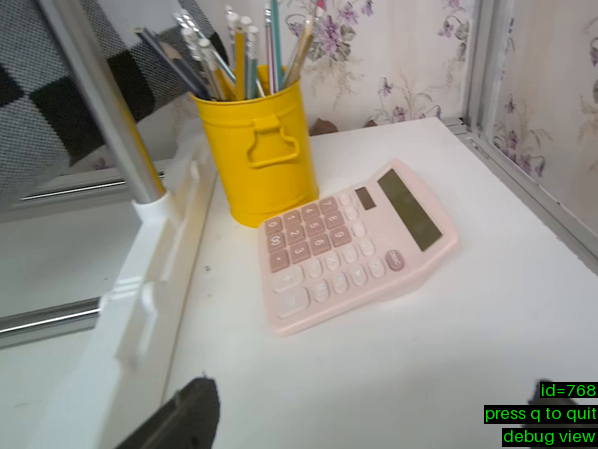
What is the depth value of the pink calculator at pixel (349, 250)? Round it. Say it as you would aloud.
twenty-six centimetres
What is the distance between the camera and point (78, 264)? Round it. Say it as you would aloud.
thirty-three centimetres
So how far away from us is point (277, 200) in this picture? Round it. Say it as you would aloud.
thirty-two centimetres
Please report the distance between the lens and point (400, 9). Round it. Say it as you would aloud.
forty-two centimetres
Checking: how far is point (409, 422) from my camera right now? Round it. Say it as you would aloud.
eighteen centimetres
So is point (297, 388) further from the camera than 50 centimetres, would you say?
no
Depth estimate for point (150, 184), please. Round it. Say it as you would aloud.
twenty-seven centimetres
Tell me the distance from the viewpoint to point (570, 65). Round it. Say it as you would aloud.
thirty-two centimetres
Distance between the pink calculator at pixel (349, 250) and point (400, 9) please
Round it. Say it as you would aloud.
thirty-five centimetres
